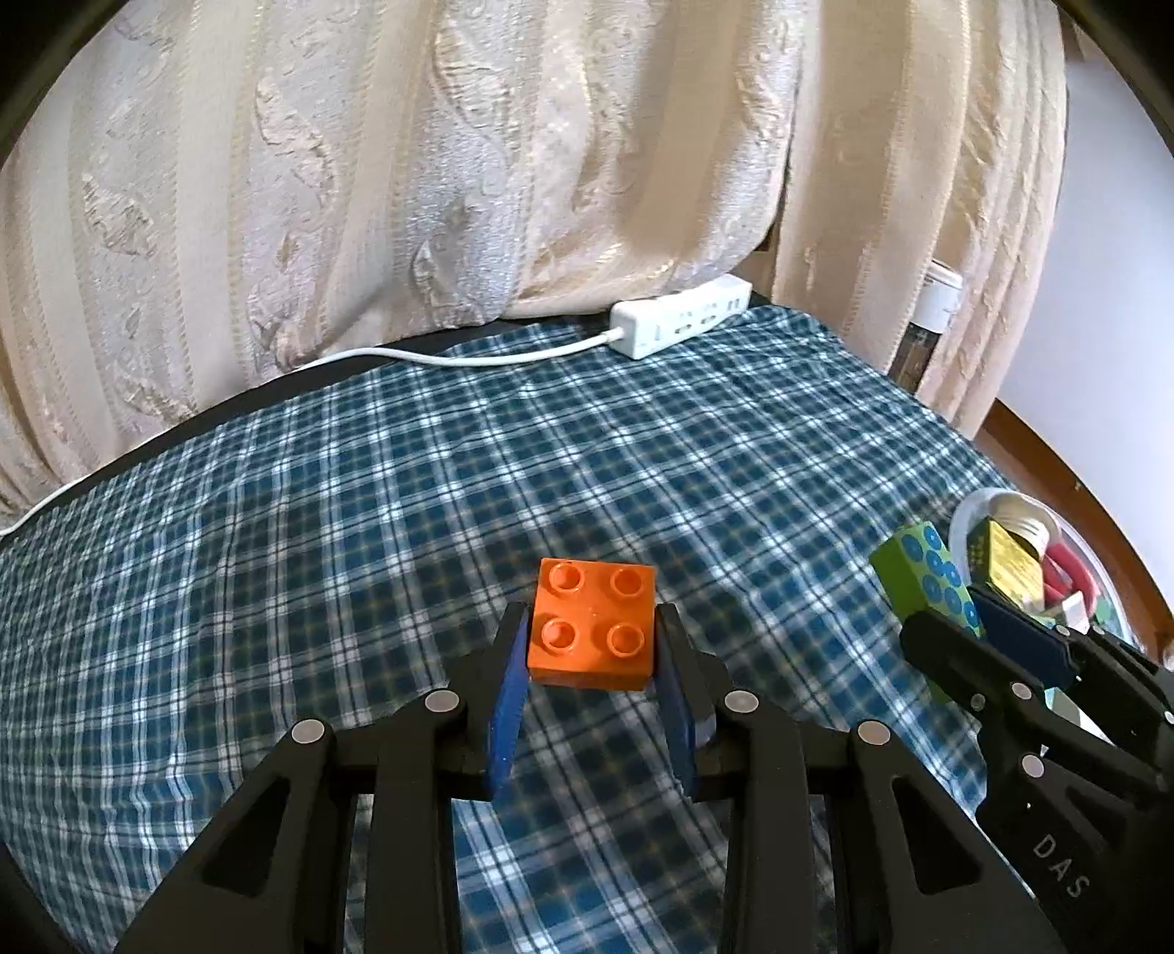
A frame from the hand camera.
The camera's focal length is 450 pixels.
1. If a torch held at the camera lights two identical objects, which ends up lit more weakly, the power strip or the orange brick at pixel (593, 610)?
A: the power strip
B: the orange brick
A
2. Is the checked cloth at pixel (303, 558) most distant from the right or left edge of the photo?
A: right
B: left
A
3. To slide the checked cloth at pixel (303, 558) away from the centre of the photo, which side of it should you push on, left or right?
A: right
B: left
A
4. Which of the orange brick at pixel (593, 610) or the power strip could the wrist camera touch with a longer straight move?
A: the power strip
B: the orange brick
A
